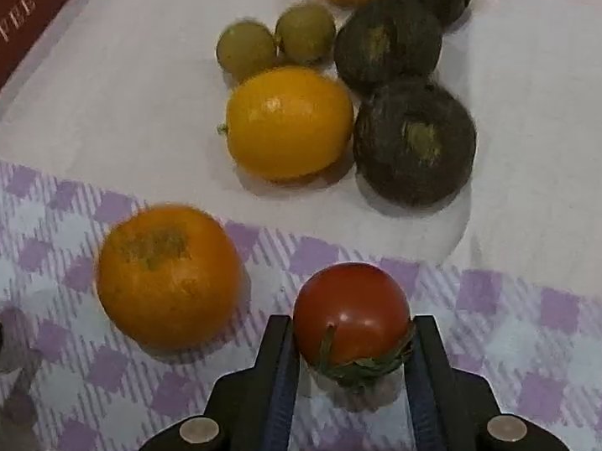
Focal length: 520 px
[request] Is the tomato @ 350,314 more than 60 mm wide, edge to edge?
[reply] No.
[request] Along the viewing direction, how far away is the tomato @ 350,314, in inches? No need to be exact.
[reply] The camera is 4 in from the tomato @ 350,314.
